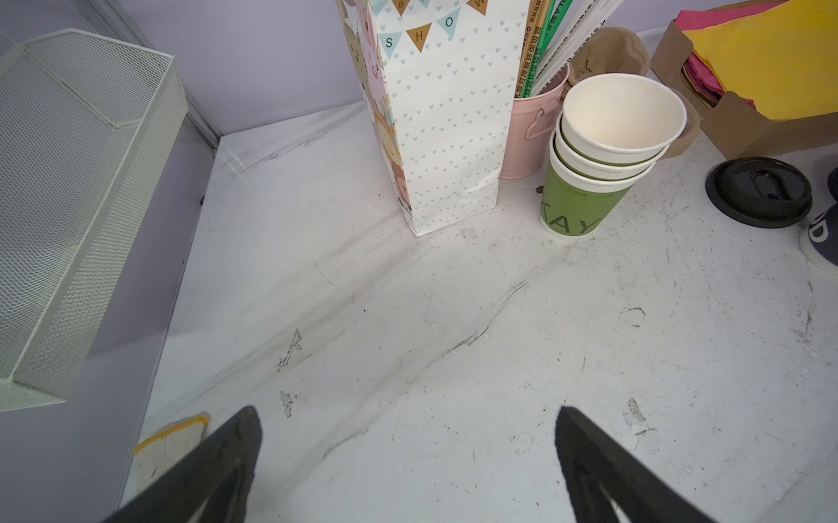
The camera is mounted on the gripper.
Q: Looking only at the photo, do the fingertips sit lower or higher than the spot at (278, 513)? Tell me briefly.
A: In the photo, the fingertips appear higher than the spot at (278, 513).
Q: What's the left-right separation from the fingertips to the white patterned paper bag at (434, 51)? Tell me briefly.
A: About 2.1 cm to the right.
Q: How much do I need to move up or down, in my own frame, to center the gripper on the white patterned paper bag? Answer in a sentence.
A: Moving 11.7 cm up aligns it.
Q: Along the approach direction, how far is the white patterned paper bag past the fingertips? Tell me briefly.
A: Something like 19.3 cm.
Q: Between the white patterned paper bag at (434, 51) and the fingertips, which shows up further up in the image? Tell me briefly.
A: The white patterned paper bag at (434, 51) is further up in the image.
